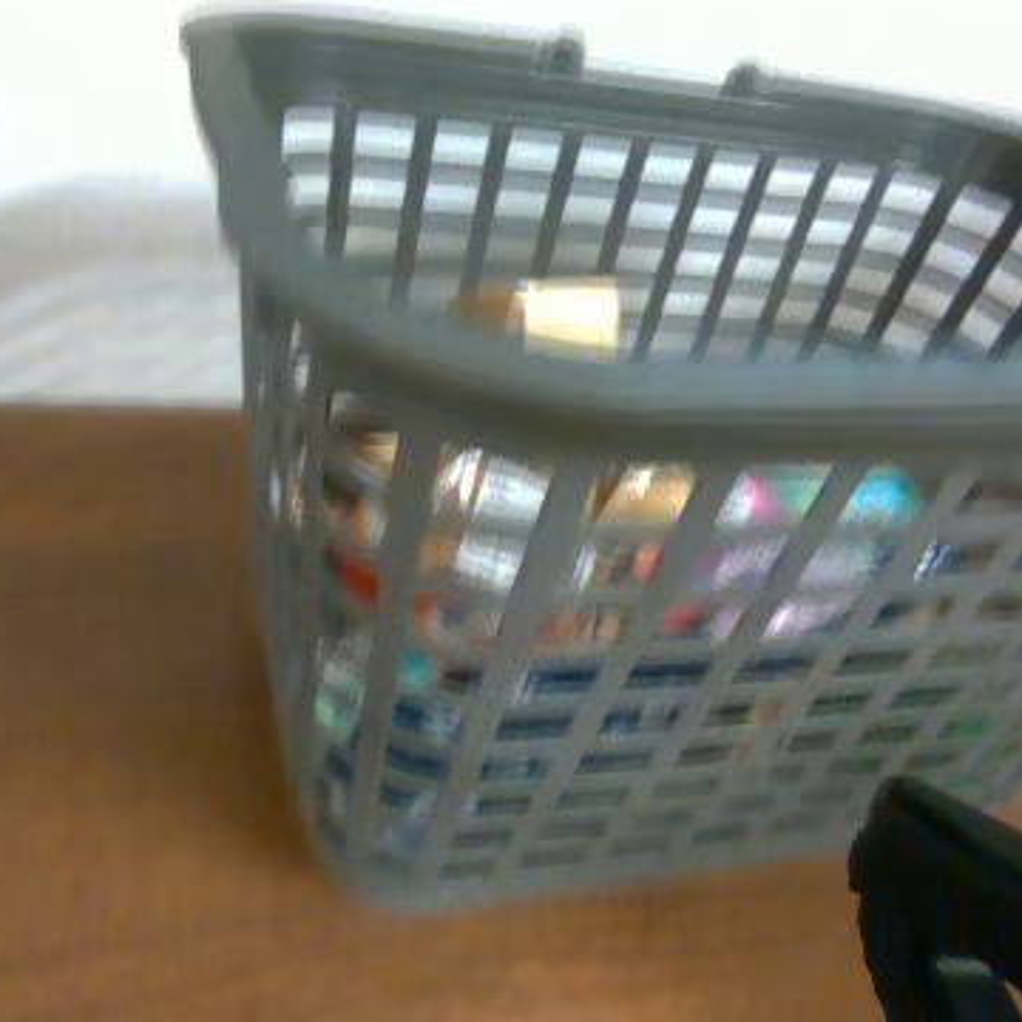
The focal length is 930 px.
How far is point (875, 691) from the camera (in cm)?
29.5
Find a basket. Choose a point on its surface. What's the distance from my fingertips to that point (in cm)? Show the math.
Where the fingertips would meet: pixel (385, 840), depth ≈ 9.5 cm
Basket: pixel (949, 325), depth ≈ 49.8 cm
Forward = object depth − fingertip depth = 49.8 − 9.5 = 40.3 cm
Right of the fingertips ≈ 30.3 cm
Down from the fingertips ≈ -13.6 cm
Straight-line distance = √(forward² + right² + down²) = √(40.3² + 30.3² + (-13.6)²) = 52.2 cm
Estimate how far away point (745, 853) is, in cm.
38.6
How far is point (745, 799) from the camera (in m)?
0.34
